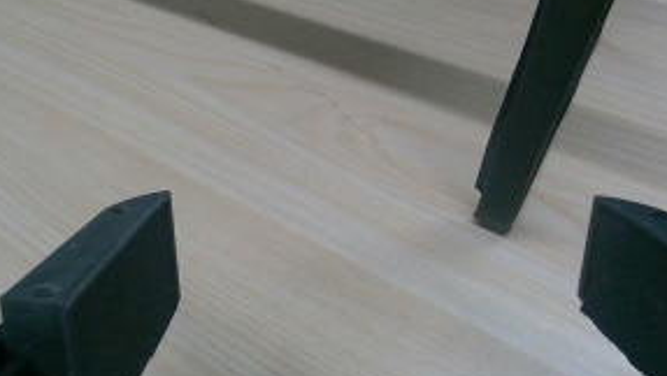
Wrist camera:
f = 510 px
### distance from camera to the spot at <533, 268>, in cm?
10.1 cm

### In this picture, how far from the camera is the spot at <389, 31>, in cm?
18.4 cm

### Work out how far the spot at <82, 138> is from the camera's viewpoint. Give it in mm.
124 mm

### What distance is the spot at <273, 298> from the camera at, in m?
0.091 m

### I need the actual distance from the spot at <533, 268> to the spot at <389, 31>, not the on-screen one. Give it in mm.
113 mm

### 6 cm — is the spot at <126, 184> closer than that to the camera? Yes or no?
no

